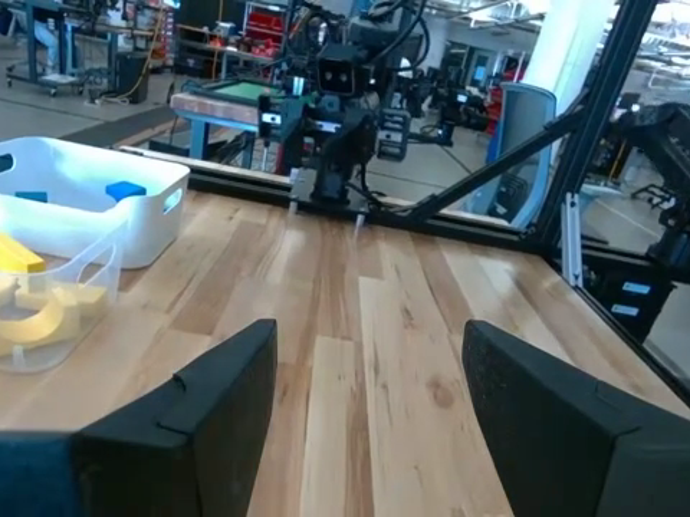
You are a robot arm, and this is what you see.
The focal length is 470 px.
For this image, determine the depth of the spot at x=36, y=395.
Close to 29.6 cm.
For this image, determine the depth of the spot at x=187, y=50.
Close to 356.5 cm.
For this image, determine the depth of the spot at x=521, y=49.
Close to 375.9 cm.
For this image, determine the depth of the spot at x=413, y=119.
Close to 58.7 cm.
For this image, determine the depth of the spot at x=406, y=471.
Close to 30.4 cm.
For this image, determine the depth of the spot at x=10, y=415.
Close to 27.8 cm.
